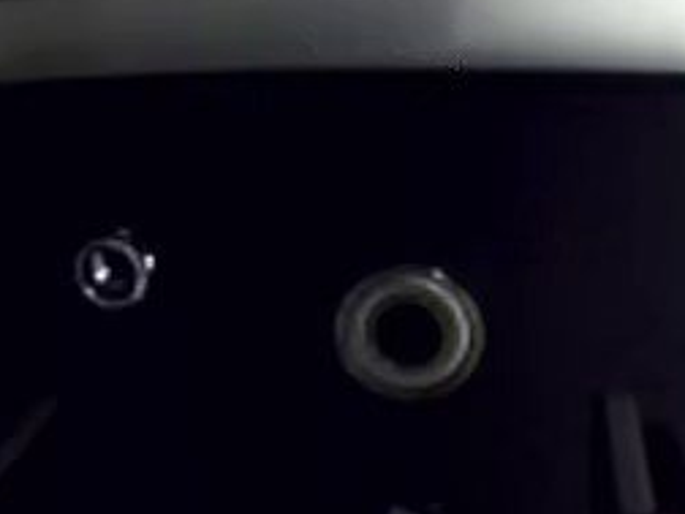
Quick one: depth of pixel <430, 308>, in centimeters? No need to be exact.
24 centimeters
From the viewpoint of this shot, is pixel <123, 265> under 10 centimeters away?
no
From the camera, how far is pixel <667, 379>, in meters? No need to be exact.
0.24 meters
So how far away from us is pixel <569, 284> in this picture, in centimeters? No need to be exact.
23 centimeters
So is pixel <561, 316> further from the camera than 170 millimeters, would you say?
yes
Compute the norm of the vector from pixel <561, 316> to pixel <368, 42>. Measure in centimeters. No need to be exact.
8 centimeters
